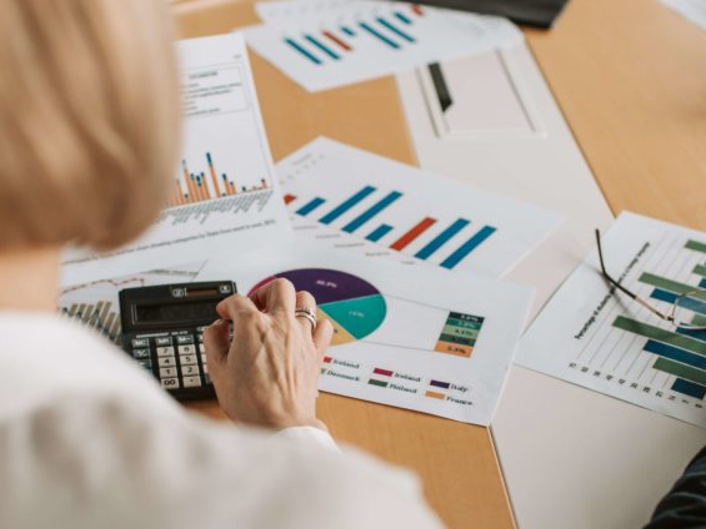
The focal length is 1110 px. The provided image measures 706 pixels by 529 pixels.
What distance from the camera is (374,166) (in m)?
1.34

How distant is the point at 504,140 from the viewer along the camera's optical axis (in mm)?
1404

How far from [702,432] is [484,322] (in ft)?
0.75

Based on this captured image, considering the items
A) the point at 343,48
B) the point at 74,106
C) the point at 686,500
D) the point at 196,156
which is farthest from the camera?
the point at 343,48

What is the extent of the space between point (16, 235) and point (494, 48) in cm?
119

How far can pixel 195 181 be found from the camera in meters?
1.26

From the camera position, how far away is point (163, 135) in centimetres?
55

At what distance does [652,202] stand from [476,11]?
55cm

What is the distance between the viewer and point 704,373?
3.37 ft

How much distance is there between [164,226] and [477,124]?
45 cm

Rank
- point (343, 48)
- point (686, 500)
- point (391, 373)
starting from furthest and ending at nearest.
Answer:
point (343, 48) > point (391, 373) > point (686, 500)

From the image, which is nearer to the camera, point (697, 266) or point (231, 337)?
point (231, 337)

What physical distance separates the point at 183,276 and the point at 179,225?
89 millimetres

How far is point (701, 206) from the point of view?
1274 mm

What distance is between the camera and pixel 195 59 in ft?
4.66

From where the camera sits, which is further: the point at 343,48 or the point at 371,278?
the point at 343,48

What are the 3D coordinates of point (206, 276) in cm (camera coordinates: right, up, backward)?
(-15, -1, -113)

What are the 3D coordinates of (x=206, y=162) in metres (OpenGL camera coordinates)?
(-0.17, 0.12, -1.29)

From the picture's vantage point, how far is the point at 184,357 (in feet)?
3.25

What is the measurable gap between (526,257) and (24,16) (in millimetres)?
772

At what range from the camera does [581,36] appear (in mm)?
1666

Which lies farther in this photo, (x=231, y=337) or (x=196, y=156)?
(x=196, y=156)

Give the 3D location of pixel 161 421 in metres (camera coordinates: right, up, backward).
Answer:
(-0.09, -0.08, -0.54)
